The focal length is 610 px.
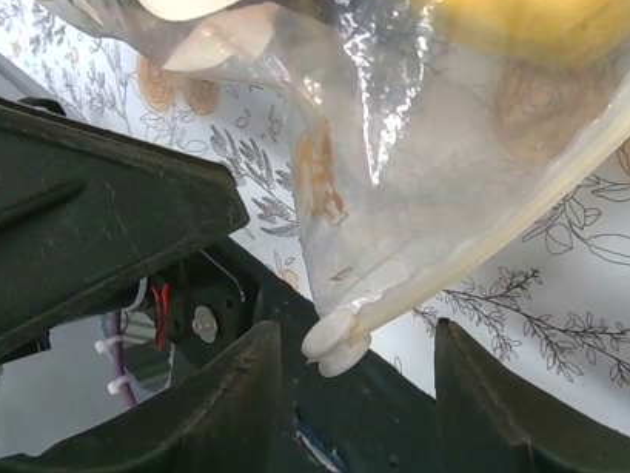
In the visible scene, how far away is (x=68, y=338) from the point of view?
484 mm

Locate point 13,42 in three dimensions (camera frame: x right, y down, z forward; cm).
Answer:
(-21.7, -13.9, 45.7)

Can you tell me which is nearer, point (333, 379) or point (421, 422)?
point (421, 422)

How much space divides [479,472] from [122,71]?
12.48 inches

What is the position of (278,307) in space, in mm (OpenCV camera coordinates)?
(-17, 33, 284)

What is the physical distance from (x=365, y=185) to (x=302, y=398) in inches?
6.26

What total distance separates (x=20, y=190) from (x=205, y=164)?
3.9 cm

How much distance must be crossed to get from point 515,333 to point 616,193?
0.06m

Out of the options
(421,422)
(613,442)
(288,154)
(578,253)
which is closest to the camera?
(613,442)

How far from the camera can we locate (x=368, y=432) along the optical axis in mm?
252

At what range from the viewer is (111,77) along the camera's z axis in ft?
1.18

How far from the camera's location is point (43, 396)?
1.812 feet

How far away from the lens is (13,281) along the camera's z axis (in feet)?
0.43

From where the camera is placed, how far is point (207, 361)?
0.33 m

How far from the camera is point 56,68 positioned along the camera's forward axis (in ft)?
1.35

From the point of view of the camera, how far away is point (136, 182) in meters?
0.14

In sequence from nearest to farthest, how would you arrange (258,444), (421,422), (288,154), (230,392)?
(230,392)
(258,444)
(421,422)
(288,154)

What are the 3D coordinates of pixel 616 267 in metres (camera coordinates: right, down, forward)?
(0.086, 0.009, 0.165)

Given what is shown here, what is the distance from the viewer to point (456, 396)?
0.369ft

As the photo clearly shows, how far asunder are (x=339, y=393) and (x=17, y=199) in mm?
168

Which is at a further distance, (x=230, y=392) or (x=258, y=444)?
(x=258, y=444)

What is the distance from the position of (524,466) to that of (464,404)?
0.04 m

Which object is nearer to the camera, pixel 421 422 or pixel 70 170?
pixel 70 170
